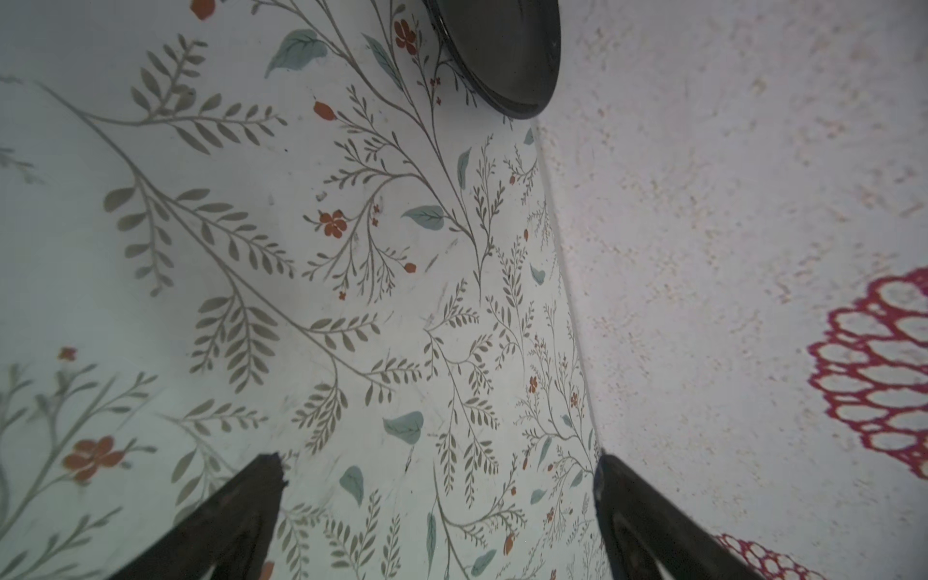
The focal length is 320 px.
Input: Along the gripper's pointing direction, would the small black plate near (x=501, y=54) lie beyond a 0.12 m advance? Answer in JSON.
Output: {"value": true}
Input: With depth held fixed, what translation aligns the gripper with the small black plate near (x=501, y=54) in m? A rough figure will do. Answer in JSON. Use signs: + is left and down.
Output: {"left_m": -0.05, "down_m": -0.12}
